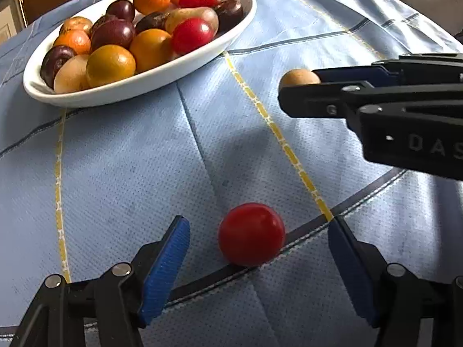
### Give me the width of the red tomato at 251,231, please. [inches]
About 1.1 in.

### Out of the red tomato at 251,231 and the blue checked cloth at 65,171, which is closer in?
The red tomato.

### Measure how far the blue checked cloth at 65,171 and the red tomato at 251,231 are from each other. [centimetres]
About 14.2 cm.

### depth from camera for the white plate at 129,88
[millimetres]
About 144 mm.

